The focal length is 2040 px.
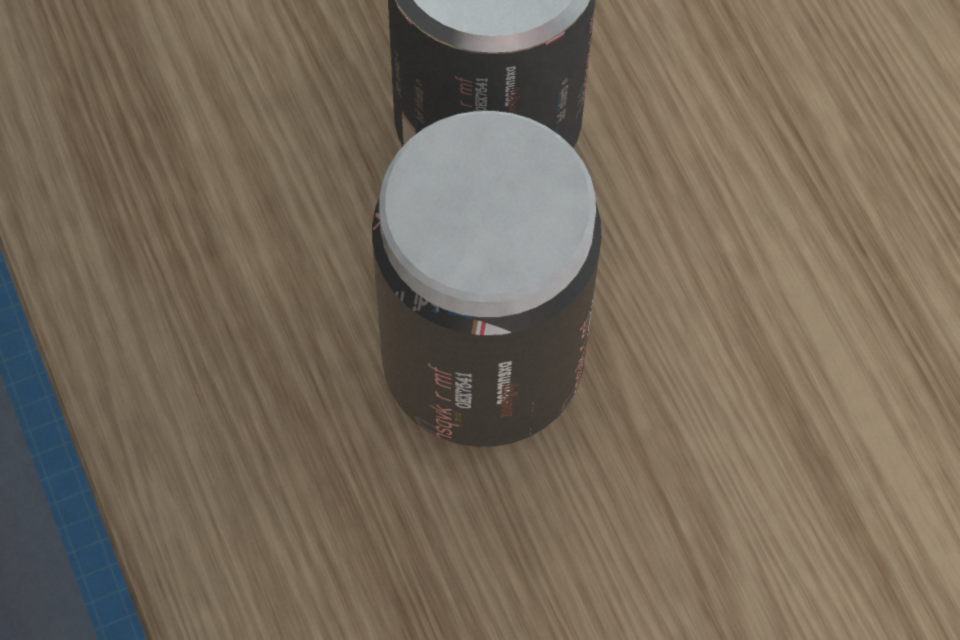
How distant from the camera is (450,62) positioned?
703 mm

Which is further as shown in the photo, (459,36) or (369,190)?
(369,190)

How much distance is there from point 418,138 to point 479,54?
52mm

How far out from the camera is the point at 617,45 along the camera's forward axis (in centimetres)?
81.8

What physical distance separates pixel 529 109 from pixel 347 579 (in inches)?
7.08

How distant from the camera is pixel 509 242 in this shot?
25.26 inches

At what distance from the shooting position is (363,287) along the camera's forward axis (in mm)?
772

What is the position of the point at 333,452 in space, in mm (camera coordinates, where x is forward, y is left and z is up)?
(743, 53, -48)

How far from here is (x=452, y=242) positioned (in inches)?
25.25

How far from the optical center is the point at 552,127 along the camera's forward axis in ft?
2.470

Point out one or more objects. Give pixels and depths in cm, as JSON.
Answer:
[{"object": "jar", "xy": [485, 276], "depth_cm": 63.7}]

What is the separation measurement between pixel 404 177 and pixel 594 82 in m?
0.181

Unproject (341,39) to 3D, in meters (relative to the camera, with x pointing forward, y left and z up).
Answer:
(0.818, 0.056, 0.113)

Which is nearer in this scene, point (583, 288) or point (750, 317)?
point (583, 288)

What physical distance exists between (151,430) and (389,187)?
0.157 metres

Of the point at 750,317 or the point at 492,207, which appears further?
the point at 750,317

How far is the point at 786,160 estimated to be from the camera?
2.614 ft

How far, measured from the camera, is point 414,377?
27.69 inches
